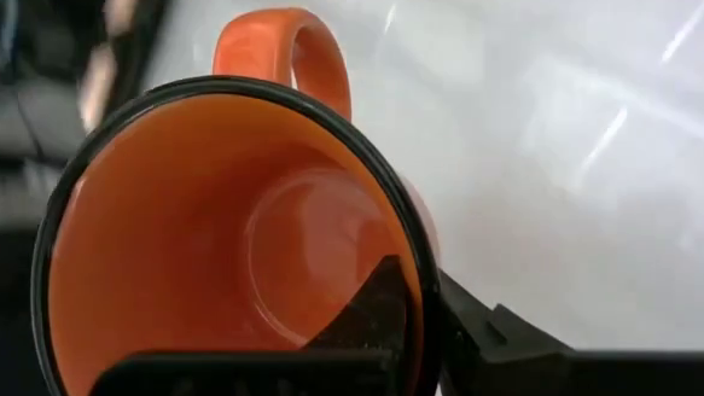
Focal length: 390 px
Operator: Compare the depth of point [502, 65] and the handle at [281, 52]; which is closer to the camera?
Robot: the handle at [281, 52]
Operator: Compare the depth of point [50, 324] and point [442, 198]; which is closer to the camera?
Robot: point [50, 324]
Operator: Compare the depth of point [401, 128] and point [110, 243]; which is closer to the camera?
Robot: point [110, 243]
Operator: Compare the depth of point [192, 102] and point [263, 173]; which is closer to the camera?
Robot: point [192, 102]
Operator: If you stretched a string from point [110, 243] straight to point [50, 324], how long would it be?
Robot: approximately 1.0 inches
